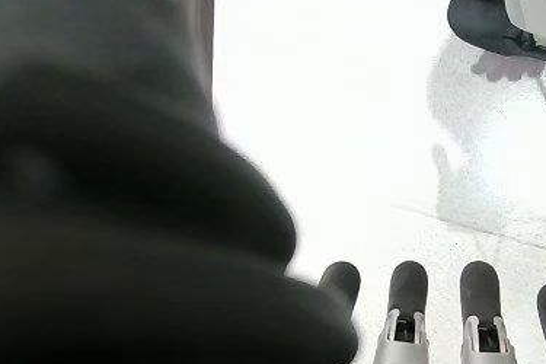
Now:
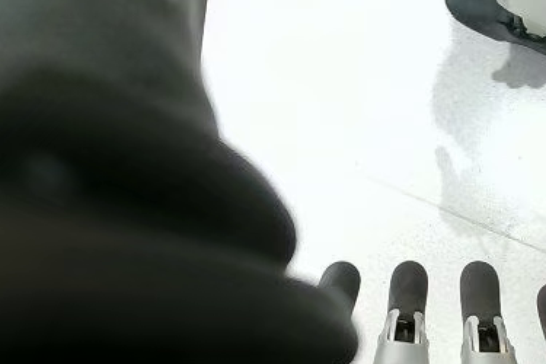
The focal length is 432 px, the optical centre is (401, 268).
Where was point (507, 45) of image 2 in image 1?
[514, 59]
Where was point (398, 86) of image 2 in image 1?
[409, 111]
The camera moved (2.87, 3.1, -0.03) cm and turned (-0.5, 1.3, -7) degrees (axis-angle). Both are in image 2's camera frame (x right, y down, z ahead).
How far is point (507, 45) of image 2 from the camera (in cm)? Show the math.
In image 1: (514, 59)
Lens distortion: small
With the camera's turn undone = (514, 59) rotated by (0.5, -1.3, 7) degrees = (529, 70)
Parallax in y = 70 - 45 = 25 px
Pixels from centre = 70 - 268 = -198 px
Depth = (focal length * move down - pixels from centre * move ahead) / parallax = (432 * 3.1 - (-198) * (-0.03)) / 25 = (1339.2 - 5.94) / 25 = 1333.26 / 25 = 53.3 cm
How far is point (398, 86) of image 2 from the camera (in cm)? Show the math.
In image 1: (409, 111)
Lens distortion: small
With the camera's turn undone = (409, 111) rotated by (0.5, -1.3, 7) degrees = (419, 108)
Parallax in y = 108 - 86 = 22 px
Pixels from centre = 108 - 268 = -160 px
Depth = (focal length * move down - pixels from centre * move ahead) / parallax = (432 * 3.1 - (-160) * (-0.03)) / 22 = (1339.2 - 4.8) / 22 = 1334.4 / 22 = 60.7 cm
